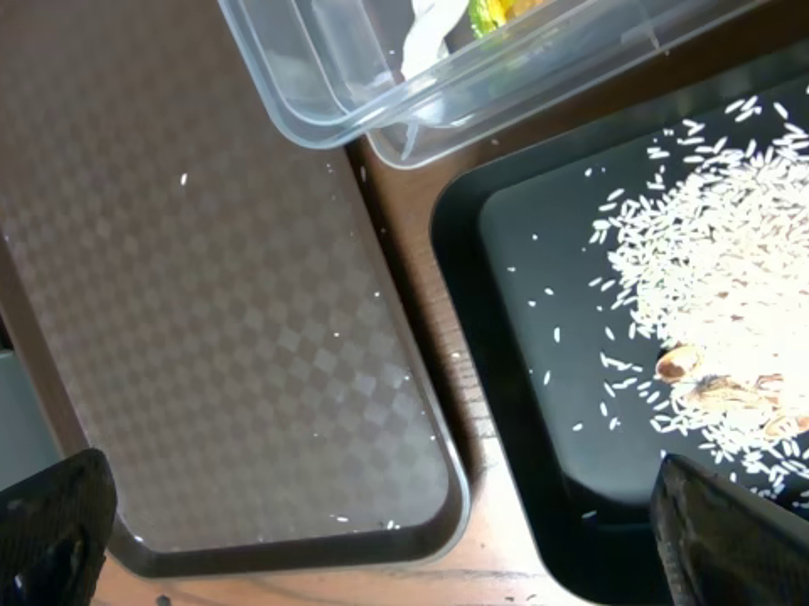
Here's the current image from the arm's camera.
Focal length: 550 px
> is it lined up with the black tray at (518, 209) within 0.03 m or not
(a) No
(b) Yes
(a) No
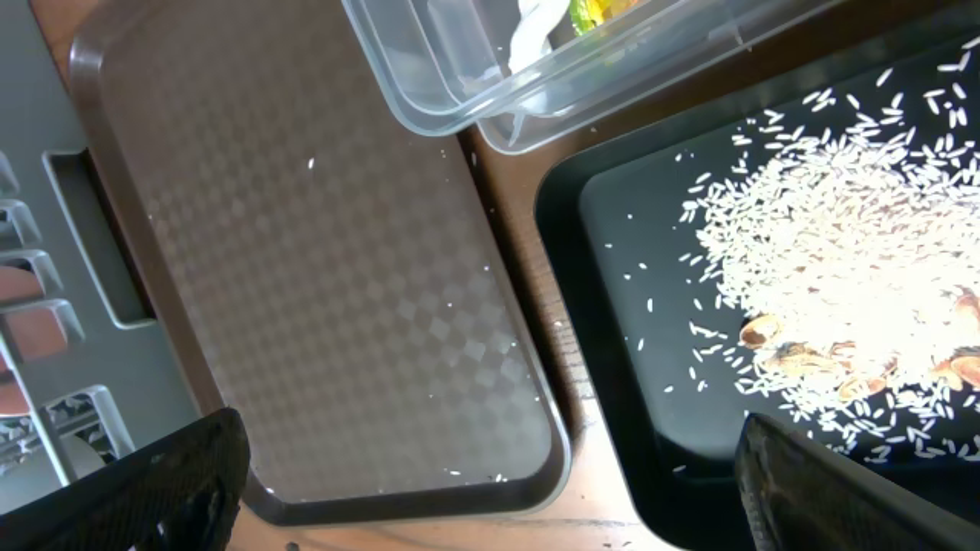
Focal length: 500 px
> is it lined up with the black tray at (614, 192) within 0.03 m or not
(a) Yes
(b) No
(b) No
